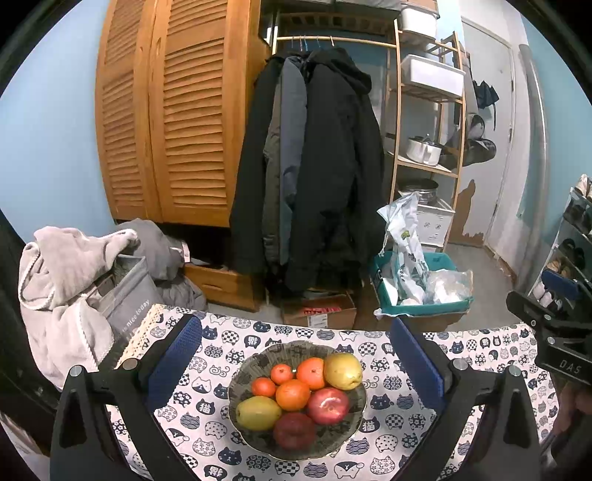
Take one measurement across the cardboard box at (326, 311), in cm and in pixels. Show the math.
True span ≈ 30.3 cm
Opposite edges: (281, 311), (356, 311)
Apparent span = 356 − 281 = 75 px
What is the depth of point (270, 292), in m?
1.03
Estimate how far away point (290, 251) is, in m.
0.67
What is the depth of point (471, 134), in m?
0.65
